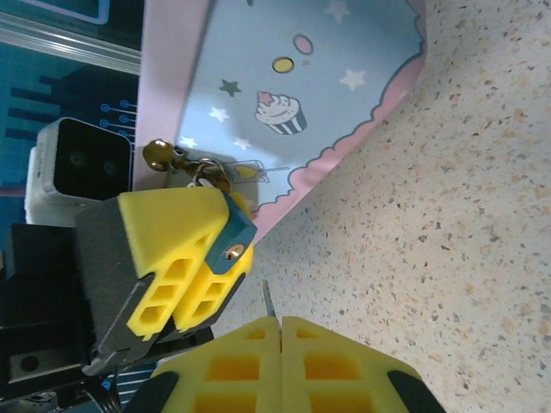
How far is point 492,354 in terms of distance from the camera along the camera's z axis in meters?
0.124

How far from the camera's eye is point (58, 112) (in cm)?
70.9

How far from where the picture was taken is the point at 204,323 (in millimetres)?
162

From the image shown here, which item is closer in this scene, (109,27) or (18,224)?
(18,224)

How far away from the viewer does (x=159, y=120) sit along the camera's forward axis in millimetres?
120

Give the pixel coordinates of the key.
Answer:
(268, 301)

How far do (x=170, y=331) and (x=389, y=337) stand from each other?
0.343ft

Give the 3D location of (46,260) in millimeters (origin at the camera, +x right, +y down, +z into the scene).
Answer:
(-98, 21, 142)

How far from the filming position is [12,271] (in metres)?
0.132

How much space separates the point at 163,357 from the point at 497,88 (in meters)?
0.190

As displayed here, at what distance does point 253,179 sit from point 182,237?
0.038 meters

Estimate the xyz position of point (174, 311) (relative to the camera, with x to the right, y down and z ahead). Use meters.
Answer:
(-0.044, 0.044, 0.146)

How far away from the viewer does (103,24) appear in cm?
69.3

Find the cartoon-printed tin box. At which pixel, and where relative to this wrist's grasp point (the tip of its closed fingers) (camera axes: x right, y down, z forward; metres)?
(301, 86), offset (0.006, -0.072, 0.008)

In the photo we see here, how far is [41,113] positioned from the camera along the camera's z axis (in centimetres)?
69.4

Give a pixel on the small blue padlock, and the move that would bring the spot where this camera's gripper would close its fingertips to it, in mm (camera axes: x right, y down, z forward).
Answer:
(232, 237), offset (-18, -25, 33)

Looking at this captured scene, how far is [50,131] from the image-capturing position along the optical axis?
17.0cm

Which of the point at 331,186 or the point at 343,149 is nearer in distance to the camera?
the point at 343,149

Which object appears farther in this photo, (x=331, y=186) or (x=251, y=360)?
(x=331, y=186)

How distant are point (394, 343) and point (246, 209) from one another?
0.319ft
